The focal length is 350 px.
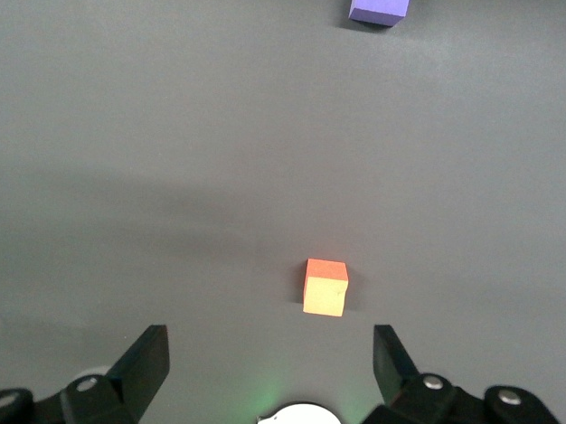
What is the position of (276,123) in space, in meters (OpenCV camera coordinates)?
(-0.010, -0.129, 0.511)

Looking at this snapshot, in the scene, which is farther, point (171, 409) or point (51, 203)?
point (171, 409)

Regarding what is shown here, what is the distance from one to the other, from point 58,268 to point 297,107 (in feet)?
1.609

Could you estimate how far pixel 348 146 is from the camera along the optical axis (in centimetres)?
51.4

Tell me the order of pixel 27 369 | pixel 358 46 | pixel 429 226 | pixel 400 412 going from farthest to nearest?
pixel 27 369
pixel 429 226
pixel 358 46
pixel 400 412

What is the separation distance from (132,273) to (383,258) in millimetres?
423

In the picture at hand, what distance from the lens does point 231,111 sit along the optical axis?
51.0cm

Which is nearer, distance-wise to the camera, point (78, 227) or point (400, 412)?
point (400, 412)

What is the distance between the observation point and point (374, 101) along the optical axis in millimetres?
493

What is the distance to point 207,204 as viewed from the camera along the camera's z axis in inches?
21.83

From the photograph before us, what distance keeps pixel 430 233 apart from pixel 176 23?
0.483m

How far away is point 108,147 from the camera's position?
21.17 inches

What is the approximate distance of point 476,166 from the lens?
51.1cm

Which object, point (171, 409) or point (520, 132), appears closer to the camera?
point (520, 132)

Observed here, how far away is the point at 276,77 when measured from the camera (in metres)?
0.492

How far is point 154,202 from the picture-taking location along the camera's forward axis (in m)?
0.559

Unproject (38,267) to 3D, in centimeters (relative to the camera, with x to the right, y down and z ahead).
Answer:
(-42.5, 9.6, 60.6)

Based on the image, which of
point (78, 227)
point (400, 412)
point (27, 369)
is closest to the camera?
point (400, 412)

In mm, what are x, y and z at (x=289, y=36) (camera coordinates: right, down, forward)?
(9, -239, 476)

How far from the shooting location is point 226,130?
20.40 inches

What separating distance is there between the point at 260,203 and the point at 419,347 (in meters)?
0.377

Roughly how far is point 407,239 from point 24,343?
71.7 centimetres

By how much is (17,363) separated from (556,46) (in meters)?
1.032
